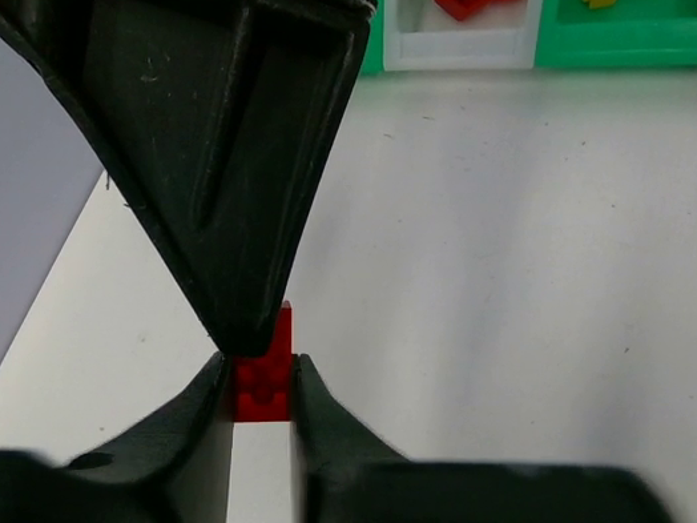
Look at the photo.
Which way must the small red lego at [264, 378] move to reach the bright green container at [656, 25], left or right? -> right
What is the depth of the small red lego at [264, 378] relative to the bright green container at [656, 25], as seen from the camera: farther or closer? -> closer
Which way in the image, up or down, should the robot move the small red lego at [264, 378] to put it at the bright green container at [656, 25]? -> up
